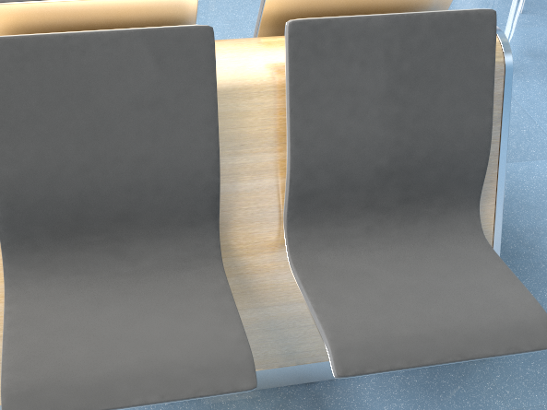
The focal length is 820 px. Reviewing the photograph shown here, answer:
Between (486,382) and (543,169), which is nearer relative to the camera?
(486,382)

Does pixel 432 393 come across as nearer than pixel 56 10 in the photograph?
No

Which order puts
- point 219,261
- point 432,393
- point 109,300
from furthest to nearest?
point 432,393, point 219,261, point 109,300

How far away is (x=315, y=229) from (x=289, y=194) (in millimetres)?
122

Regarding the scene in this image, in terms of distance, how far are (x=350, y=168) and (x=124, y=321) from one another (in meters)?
0.61

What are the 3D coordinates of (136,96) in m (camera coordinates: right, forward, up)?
(-0.29, 1.71, 0.23)

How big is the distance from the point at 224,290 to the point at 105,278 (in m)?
0.27

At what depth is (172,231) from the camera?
1.86m

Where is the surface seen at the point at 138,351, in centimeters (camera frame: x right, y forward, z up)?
(-27, 164, -29)

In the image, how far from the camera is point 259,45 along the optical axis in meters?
1.88

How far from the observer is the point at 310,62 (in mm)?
1790

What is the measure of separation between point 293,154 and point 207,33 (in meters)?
0.34

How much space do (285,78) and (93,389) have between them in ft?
2.55

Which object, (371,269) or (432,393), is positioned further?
(432,393)

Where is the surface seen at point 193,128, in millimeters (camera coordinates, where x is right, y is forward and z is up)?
(-175, 1765, 166)

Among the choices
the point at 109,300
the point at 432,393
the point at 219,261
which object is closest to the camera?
the point at 109,300

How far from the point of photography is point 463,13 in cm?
185

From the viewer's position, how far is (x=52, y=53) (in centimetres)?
164

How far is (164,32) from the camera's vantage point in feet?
5.55

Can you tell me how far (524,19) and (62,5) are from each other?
2725 millimetres

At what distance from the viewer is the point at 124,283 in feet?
5.96

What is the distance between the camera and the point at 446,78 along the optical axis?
6.18ft

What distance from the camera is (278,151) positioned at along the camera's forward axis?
6.26ft
